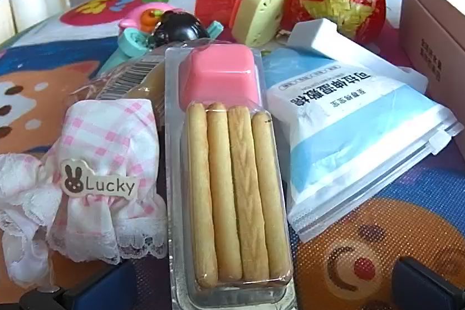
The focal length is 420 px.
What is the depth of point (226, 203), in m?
0.135
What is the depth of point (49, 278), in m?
0.139
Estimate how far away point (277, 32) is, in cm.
32.8
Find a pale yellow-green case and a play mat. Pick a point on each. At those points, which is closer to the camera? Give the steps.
Pale yellow-green case: pixel (259, 13), depth ≈ 30.4 cm
Play mat: pixel (455, 208), depth ≈ 18.4 cm
Comparison: 18.4 < 30.4
Answer: play mat
